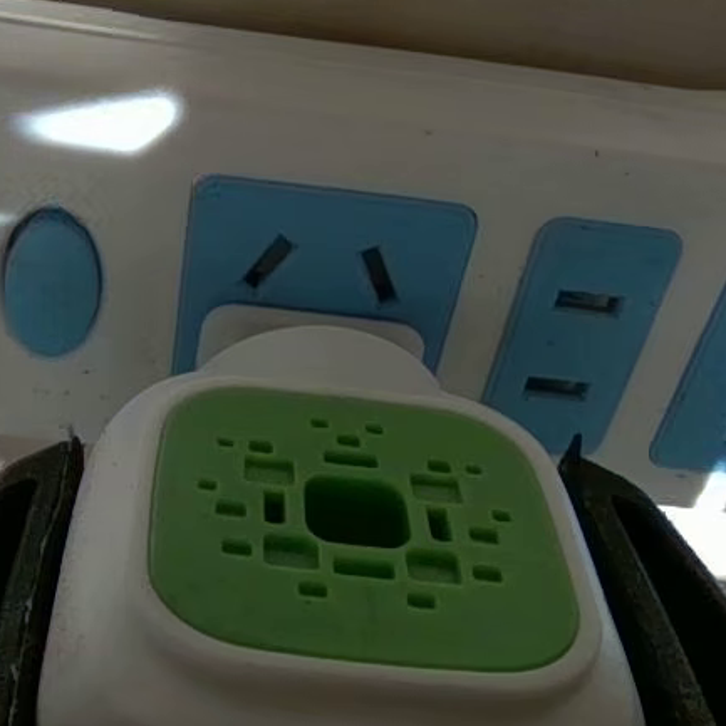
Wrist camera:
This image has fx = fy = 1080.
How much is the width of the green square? 34 mm
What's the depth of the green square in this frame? 95 mm
